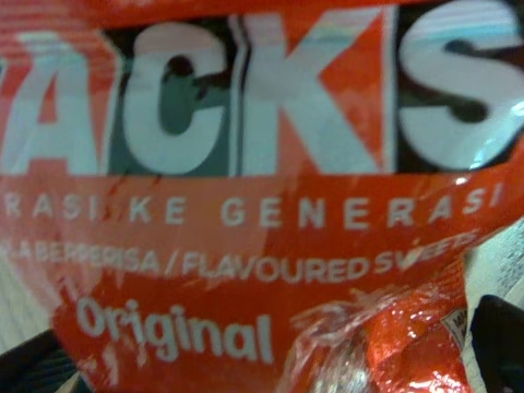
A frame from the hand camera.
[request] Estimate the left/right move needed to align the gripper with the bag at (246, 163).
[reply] left 6 mm
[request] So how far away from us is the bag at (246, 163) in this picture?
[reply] 42 mm
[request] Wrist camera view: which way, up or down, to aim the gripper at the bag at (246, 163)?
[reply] up
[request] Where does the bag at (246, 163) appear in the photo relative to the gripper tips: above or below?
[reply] above
